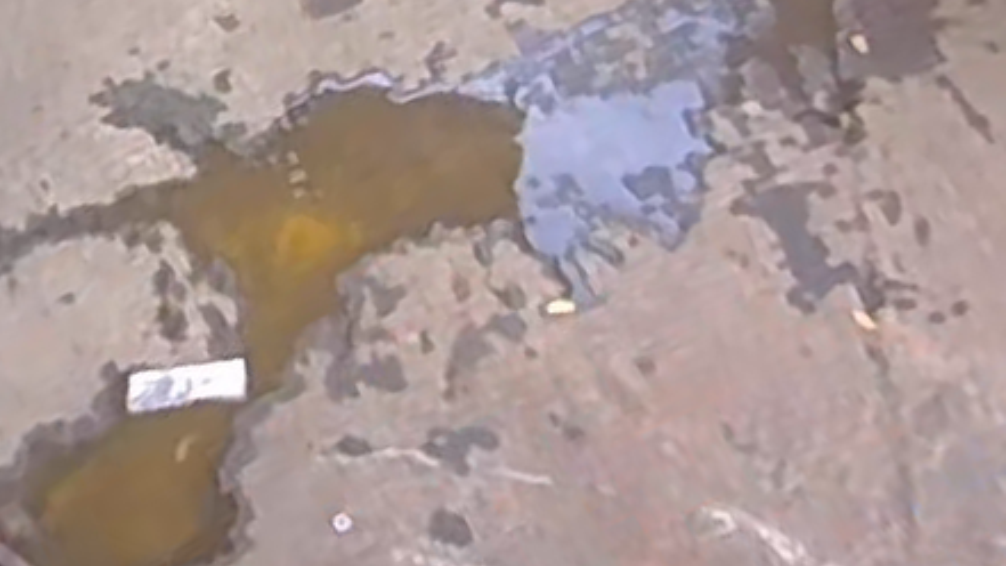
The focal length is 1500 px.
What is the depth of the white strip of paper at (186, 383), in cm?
110.4
